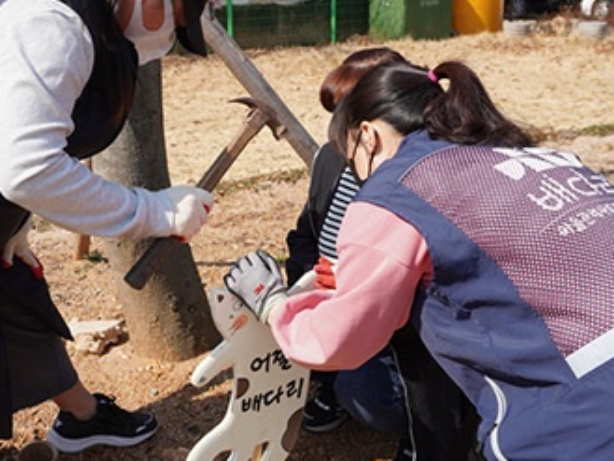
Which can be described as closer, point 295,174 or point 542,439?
point 542,439

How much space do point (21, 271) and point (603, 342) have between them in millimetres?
1321

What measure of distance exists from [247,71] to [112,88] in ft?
3.88

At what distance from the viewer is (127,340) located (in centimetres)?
312

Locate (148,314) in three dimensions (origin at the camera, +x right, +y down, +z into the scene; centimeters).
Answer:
(-55, 29, 287)

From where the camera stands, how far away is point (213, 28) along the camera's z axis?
2.71 metres

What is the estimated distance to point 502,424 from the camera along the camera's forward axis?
59.6 inches

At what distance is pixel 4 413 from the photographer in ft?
5.97

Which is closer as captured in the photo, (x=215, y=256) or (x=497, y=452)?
(x=497, y=452)

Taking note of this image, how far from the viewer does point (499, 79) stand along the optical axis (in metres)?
9.77

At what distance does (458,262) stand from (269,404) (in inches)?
27.5

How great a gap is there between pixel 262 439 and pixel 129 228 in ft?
2.23

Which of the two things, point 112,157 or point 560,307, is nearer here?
point 560,307

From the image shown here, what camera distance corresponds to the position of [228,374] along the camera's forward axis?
9.68 feet

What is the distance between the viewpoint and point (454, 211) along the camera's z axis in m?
1.46

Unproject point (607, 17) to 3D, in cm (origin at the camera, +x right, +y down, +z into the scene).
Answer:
(442, -314, 1287)

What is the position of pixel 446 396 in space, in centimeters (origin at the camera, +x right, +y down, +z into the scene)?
(35, 42, 215)

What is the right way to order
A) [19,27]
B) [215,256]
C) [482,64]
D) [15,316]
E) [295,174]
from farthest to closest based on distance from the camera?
1. [482,64]
2. [295,174]
3. [215,256]
4. [15,316]
5. [19,27]

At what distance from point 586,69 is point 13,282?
363 inches

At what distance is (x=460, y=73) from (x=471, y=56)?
10.2m

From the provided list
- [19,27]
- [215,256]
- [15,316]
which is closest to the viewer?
[19,27]

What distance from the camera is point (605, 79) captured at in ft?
30.9

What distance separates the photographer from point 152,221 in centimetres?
160
